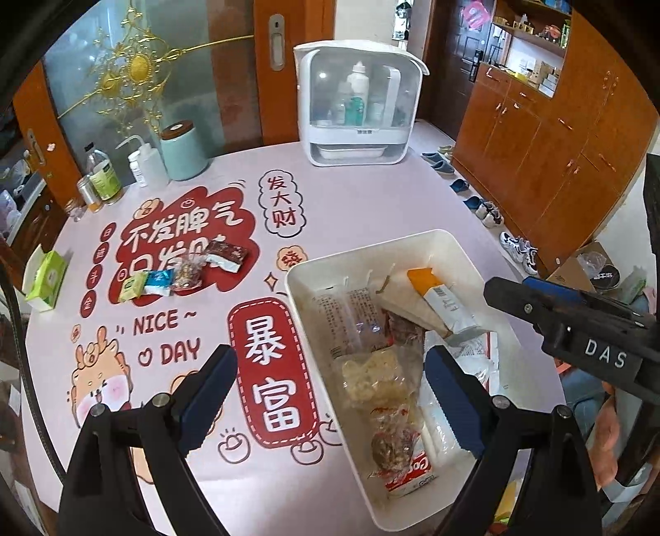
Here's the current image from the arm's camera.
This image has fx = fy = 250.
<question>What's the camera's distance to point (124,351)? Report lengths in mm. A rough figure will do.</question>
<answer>299 millimeters</answer>
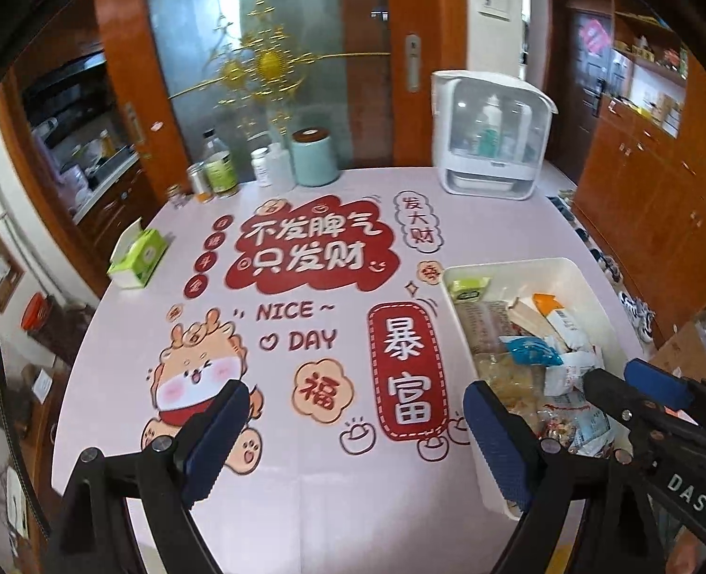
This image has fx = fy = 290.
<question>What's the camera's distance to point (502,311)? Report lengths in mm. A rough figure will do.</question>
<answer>369 millimeters</answer>
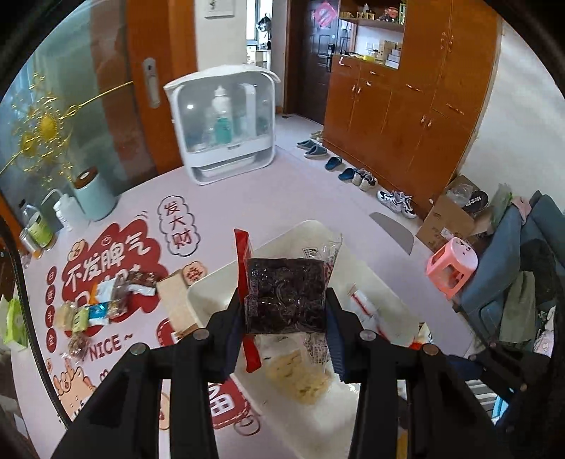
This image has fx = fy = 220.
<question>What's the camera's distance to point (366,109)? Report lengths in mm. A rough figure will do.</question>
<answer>1532 millimeters</answer>
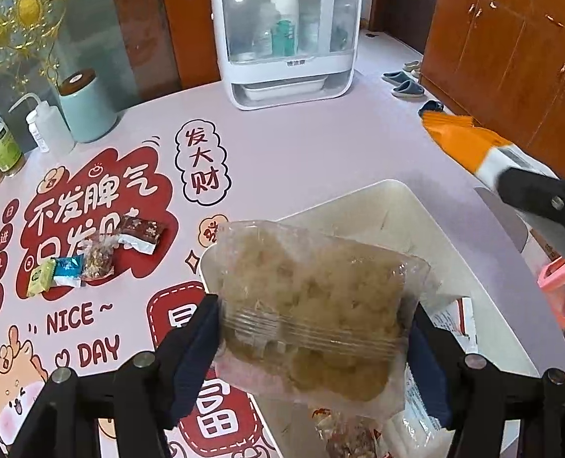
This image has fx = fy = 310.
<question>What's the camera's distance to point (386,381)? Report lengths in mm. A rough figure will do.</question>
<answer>89 millimeters</answer>
